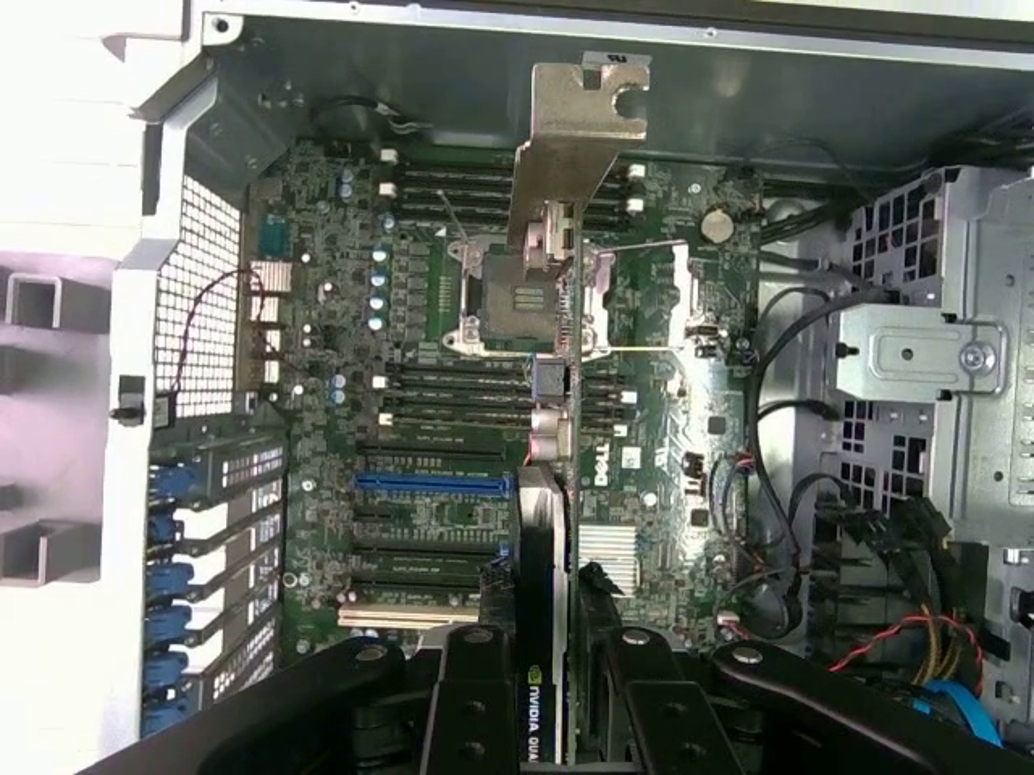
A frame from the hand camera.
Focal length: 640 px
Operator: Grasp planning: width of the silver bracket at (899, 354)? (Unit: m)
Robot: 0.05 m
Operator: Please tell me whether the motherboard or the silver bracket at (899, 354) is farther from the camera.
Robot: The motherboard
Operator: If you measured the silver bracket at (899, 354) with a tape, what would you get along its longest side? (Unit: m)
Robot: 0.09 m
